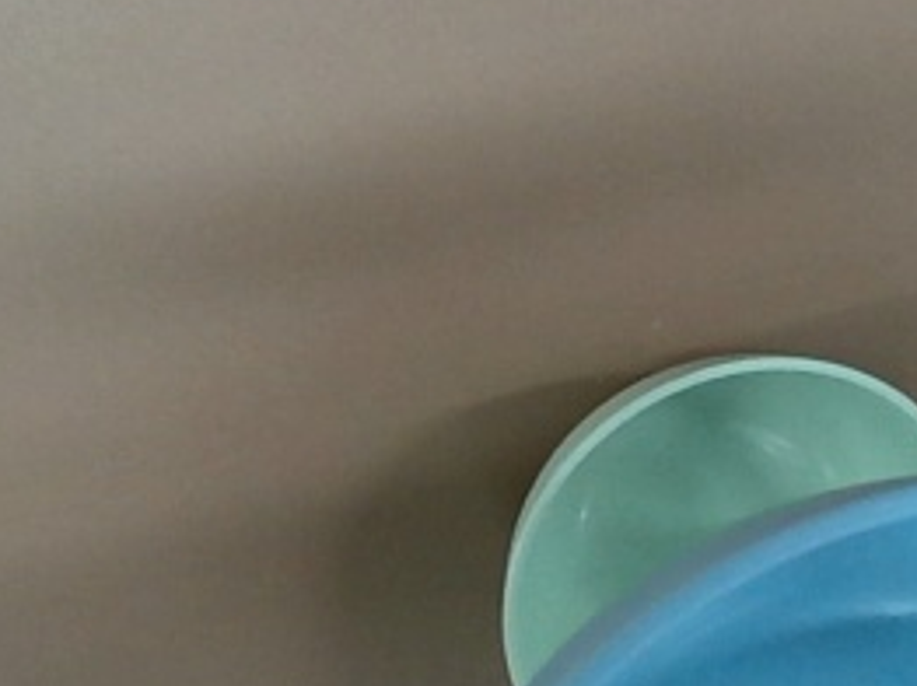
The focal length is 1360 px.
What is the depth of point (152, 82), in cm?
34.3
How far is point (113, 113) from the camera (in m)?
0.345
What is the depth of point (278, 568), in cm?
39.6
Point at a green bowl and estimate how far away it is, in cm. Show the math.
Pixel: (719, 442)
Edge pixels: (509, 572), (885, 384)
Span in pixels = sqrt((885 - 509)^2 + (572 - 384)^2) = 420 px
Actual span ≈ 11.0 cm
Depth = focal length * actual span / span in pixels = 1360 * 11.0 / 420 = 35.6 cm
